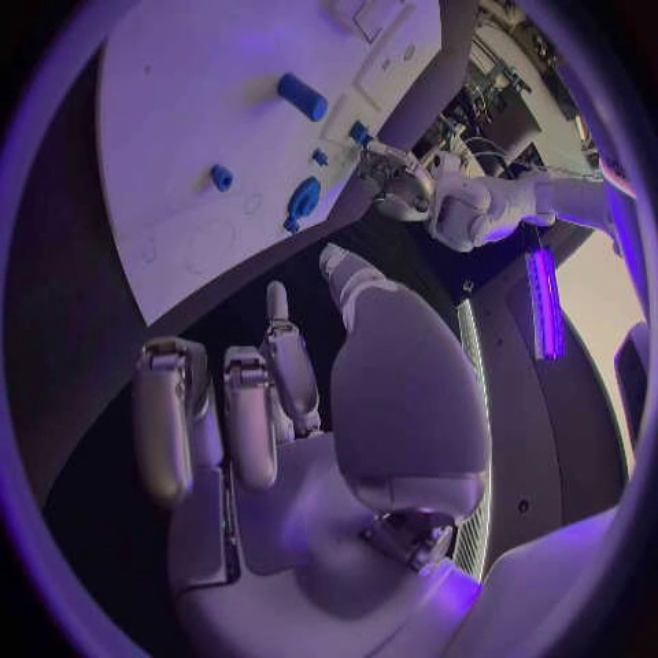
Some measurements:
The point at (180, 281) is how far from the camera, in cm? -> about 15.9cm
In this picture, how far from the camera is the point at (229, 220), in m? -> about 0.167m
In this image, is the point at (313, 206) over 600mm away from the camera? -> no
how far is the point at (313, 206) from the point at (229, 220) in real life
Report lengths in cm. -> about 13.9cm
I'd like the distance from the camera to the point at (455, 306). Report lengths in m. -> about 2.351m
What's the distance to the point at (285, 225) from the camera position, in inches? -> about 10.7in
